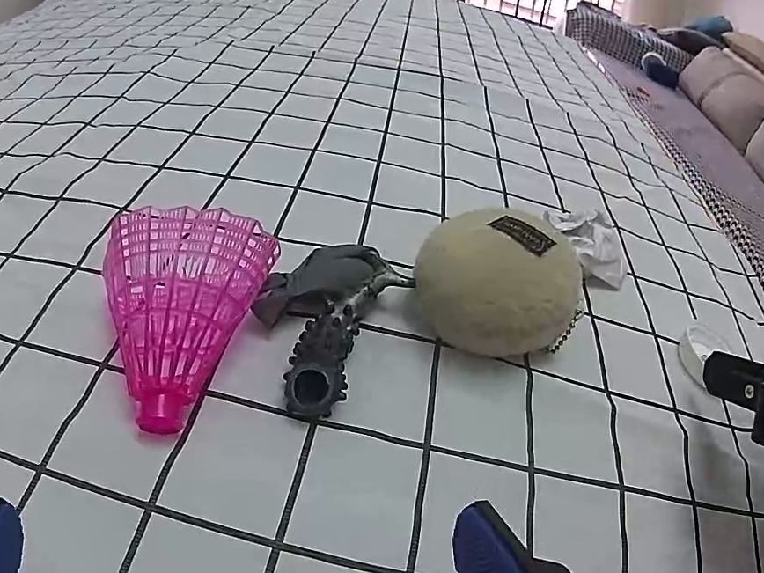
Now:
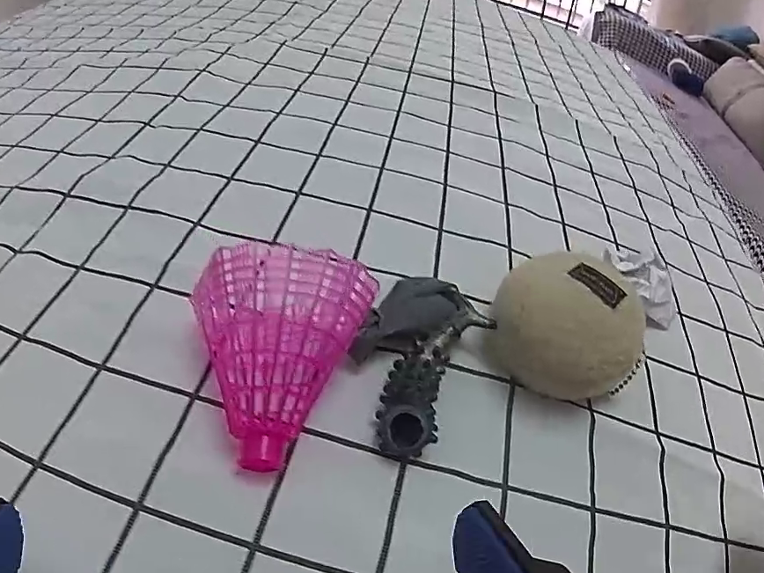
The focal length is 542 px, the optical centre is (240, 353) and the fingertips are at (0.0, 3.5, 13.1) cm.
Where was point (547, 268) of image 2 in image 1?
[470, 222]
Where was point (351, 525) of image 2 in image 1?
[252, 485]
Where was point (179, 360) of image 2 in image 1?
[93, 333]
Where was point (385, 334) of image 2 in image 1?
[292, 295]
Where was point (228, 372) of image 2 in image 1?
[125, 335]
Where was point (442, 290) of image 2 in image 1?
[360, 254]
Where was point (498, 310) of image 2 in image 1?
[418, 269]
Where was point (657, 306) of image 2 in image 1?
[602, 264]
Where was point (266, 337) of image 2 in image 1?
[159, 297]
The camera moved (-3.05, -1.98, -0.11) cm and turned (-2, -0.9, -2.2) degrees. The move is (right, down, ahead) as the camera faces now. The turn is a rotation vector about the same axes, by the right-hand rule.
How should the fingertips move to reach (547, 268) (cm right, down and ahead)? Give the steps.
Same point in image 1: (470, 222)
Lens distortion: too large to triangulate
Depth ≈ 18.8 cm
Right of the camera ≈ 12.2 cm
Down from the camera ≈ -3.4 cm
From the fingertips = (right, down, depth) − fingertips = (12.2, -3.4, 18.8) − (0.0, 3.5, 13.1) = (12.2, -6.9, 5.7) cm
Between the fingers? no
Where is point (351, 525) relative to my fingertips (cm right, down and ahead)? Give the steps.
Same point in image 1: (252, 485)
Lens distortion: small
Corrected for the turn = (252, 485) rotated by (2, 0.9, 2.2) degrees = (256, 466)
Disparity in x = 256 − 351 = -95 px
Pixels from centre = 256 − 240 = 16 px
Depth = (focal length × move right − pixels from centre × move ahead) ÷ disparity = (542 × (-3.05) − 16 × (-0.11)) ÷ (-95) = (-1653.1 − (-1.76)) ÷ (-95) = -1651.34 ÷ (-95) = 17.4 cm
Right of the camera ≈ 3.8 cm
Down from the camera ≈ 5.8 cm
From the fingertips = (right, down, depth) − fingertips = (3.8, 5.8, 17.4) − (0.0, 3.5, 13.1) = (3.8, 2.3, 4.3) cm
Between the fingers? no
